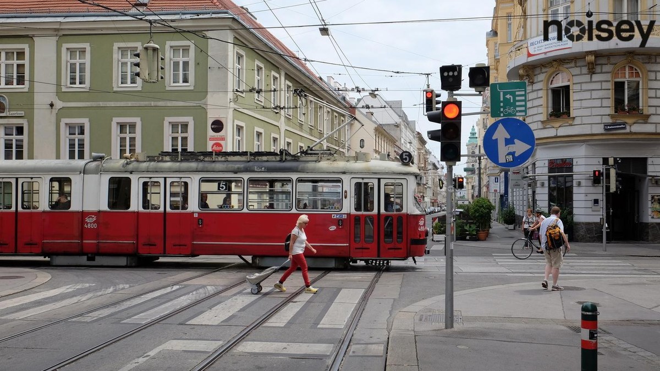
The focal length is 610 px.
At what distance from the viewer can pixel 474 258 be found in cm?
2136

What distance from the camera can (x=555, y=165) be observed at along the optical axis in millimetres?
29938

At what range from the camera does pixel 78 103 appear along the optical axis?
28.5 metres

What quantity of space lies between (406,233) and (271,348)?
9.09m

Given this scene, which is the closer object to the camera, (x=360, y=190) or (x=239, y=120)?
(x=360, y=190)

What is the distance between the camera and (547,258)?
12.8 m

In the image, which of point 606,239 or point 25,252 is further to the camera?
point 606,239

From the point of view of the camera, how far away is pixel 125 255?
17.9 metres

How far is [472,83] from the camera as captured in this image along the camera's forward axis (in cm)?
891

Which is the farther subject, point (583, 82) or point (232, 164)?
point (583, 82)

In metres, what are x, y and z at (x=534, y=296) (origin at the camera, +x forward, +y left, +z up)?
(12.03, -4.03, -2.19)

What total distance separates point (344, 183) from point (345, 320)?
23.9ft

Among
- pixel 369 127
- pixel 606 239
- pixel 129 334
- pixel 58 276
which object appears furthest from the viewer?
pixel 369 127

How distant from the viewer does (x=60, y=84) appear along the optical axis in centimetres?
2855

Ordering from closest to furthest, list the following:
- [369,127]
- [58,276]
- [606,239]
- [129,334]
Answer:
[129,334] < [58,276] < [606,239] < [369,127]

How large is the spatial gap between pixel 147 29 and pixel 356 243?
16888mm

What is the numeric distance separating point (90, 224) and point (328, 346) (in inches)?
467

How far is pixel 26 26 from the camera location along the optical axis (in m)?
28.4

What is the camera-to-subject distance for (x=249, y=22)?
3122 centimetres

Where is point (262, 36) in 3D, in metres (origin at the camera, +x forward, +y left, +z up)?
(32.78, 3.64, 8.02)

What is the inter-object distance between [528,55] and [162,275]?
2183cm

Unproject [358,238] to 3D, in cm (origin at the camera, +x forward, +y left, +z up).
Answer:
(1677, -78, -146)

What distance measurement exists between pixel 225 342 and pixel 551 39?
84.0ft
